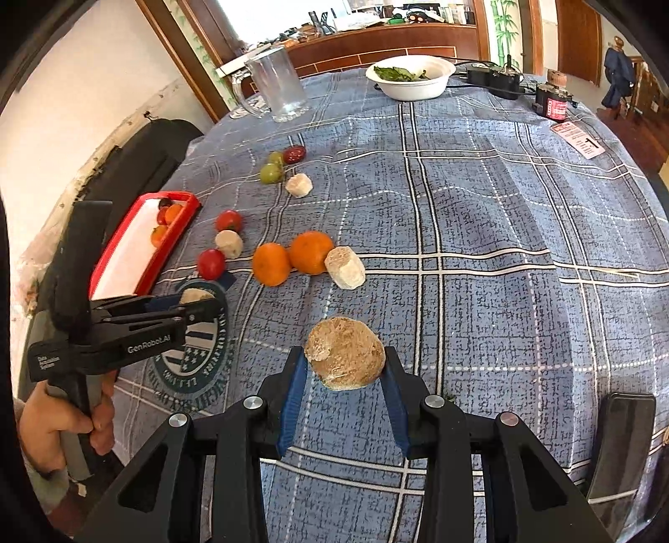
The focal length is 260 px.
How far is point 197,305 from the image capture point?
0.629 feet

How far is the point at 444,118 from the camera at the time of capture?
0.257 meters

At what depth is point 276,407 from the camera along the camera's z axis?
7.6 cm

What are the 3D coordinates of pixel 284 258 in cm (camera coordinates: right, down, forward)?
(-4.6, -2.4, 20.5)

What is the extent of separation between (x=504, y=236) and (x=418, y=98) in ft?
0.970

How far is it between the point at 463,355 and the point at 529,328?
53 mm

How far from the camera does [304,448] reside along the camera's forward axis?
147 mm

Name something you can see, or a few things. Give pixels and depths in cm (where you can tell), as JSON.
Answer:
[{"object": "round beige chunk", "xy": [345, 353], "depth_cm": 10.3}, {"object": "dark phone", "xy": [619, 443]}, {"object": "glass mug", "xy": [276, 86]}]

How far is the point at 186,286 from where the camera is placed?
254 mm

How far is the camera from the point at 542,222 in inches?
6.83

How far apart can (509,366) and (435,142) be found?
261 mm

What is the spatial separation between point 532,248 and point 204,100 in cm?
170.1

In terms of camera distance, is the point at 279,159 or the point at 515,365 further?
the point at 279,159

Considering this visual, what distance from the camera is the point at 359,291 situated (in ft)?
0.652

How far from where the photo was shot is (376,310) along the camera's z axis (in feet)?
0.614

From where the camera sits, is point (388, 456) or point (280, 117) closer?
point (388, 456)

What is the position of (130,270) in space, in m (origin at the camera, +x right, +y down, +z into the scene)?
(-0.345, -0.028, 0.318)

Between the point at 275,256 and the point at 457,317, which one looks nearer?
the point at 457,317
